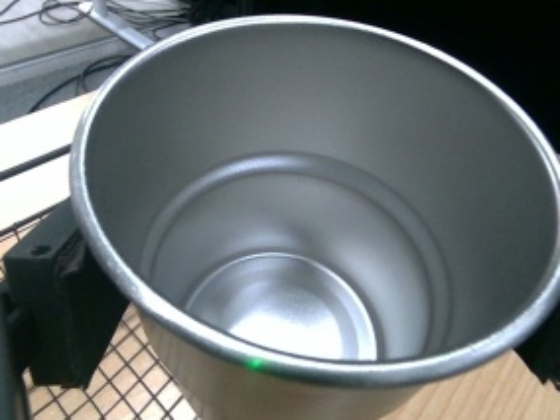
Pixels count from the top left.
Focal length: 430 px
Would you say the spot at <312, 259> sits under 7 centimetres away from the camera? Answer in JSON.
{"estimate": false}

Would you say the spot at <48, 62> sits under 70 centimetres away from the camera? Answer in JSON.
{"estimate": false}

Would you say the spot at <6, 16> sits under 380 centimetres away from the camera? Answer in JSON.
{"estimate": true}

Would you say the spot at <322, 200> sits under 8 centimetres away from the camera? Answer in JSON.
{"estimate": false}

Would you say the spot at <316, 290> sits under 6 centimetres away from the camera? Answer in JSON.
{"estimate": false}

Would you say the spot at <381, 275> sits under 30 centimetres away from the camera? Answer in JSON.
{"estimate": true}

